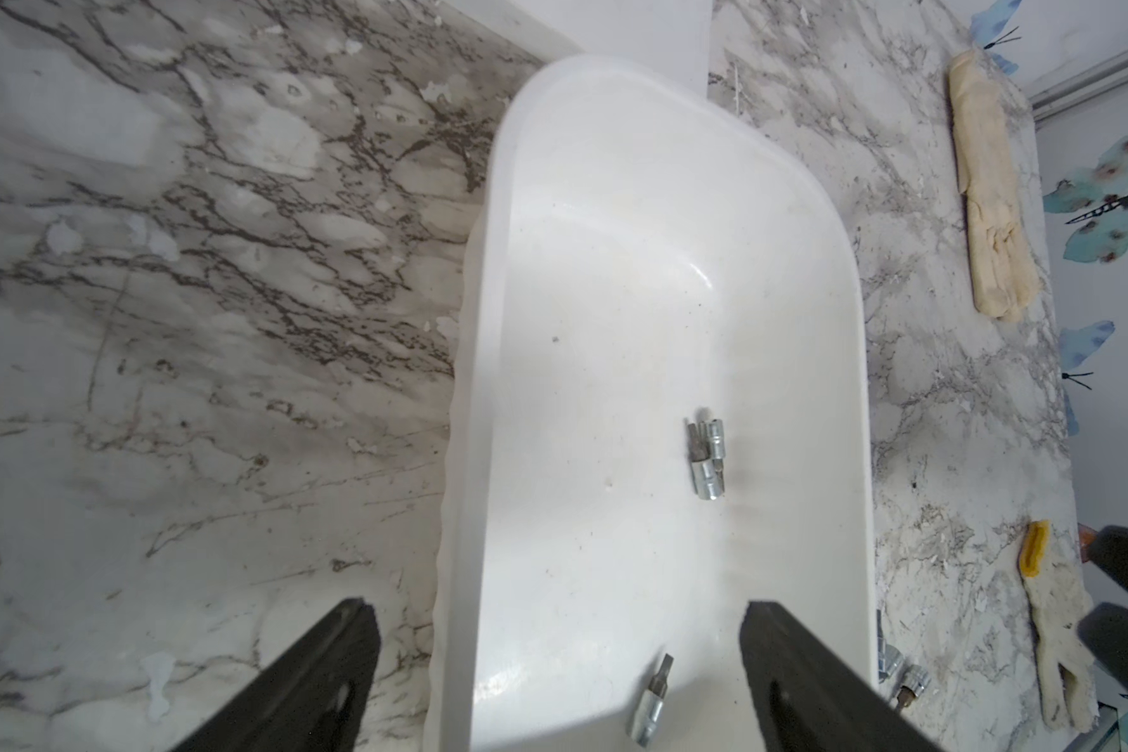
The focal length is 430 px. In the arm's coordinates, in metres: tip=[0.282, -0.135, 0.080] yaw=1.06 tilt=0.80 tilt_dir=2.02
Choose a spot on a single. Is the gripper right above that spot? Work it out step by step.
Single: pixel (653, 698)
Where the gripper would land: (461, 556)
Offset right in the image ≈ 0.089 m
Offset up in the image ≈ -0.067 m
Image right, in the arm's axes = (cos(yaw), sin(yaw)) = (cos(1.06), sin(1.06)) = (0.489, 0.872)
Image up, in the arm's axes = (-sin(yaw), cos(yaw)) = (-0.872, 0.489)
Move = offset right · image right + offset up · image up = 0.089 · (0.489, 0.872) + (-0.067) · (-0.872, 0.489) = (0.102, 0.045) m
Target = tip + move = (0.282, -0.135) + (0.102, 0.045) = (0.384, -0.090) m
Length of the move = √(0.102² + 0.045²) = 0.111 m
Lined up (within 0.02 m)? 0.111 ≥ 0.02, so no
